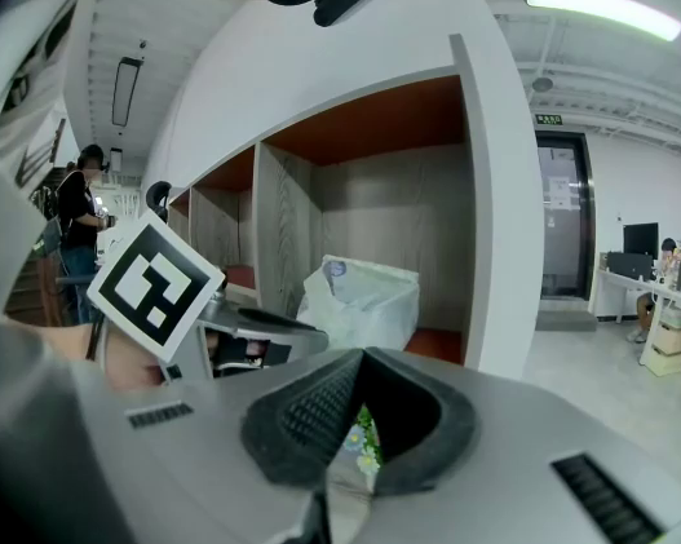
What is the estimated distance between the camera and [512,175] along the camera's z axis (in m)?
0.170

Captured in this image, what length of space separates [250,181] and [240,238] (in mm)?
168

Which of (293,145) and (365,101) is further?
(293,145)

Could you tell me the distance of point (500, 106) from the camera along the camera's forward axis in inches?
6.00

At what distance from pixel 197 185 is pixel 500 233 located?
1.934ft

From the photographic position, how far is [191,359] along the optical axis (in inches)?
4.02

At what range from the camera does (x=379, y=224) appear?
0.918 ft

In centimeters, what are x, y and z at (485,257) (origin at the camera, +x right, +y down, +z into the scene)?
(9.6, -0.8, 11.0)

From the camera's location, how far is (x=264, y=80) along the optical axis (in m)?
0.389

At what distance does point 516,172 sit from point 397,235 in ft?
0.598

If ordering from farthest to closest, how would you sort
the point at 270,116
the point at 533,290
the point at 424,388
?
the point at 270,116
the point at 533,290
the point at 424,388

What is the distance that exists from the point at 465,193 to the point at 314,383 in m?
0.257

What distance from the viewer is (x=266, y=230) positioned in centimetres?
25.0

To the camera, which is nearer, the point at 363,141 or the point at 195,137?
the point at 363,141

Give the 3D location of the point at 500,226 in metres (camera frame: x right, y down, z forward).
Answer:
(0.198, -0.053, 0.192)

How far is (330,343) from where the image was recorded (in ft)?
0.638

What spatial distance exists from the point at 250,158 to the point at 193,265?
0.248 metres

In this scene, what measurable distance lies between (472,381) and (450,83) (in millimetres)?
200

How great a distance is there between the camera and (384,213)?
272 mm

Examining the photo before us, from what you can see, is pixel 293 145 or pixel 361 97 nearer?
pixel 361 97

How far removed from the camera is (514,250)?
18.7 centimetres

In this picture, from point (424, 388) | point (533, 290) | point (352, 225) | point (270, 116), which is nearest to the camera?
point (424, 388)

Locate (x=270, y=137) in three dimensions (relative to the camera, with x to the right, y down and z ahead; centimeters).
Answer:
(-9.2, -16.7, 20.9)
